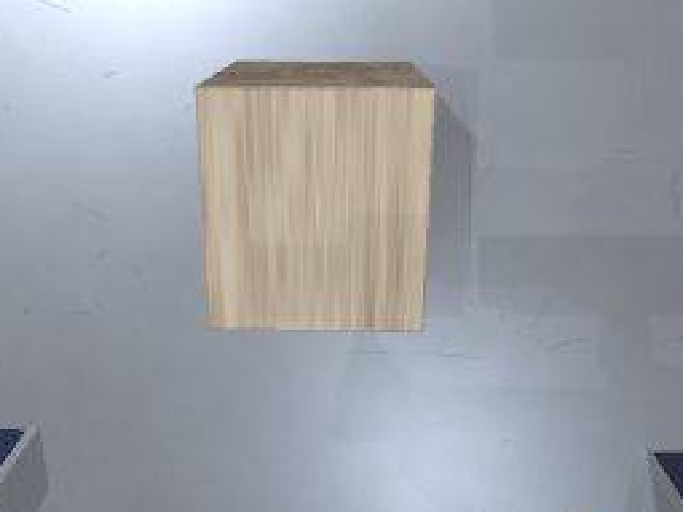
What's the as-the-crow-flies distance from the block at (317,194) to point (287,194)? Around 0.7 centimetres, point to point.
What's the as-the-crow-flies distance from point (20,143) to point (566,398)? Around 21.6 centimetres, point to point.
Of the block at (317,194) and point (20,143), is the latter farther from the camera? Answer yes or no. Yes.
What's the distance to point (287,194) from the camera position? Its depth is about 15.7 centimetres.
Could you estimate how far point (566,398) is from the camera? The depth is 25.3 centimetres.
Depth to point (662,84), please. 20.9 centimetres, roughly.
